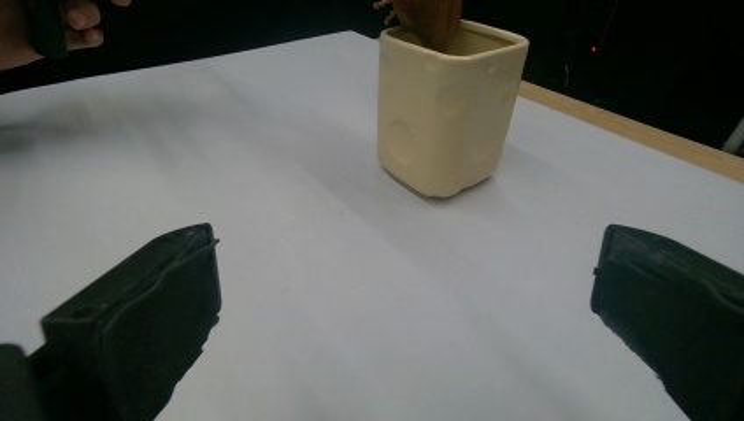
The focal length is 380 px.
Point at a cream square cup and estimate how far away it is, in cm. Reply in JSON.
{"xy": [448, 92], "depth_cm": 23.5}
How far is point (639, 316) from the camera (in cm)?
7.4
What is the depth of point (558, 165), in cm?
33.6
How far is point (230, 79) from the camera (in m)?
0.480
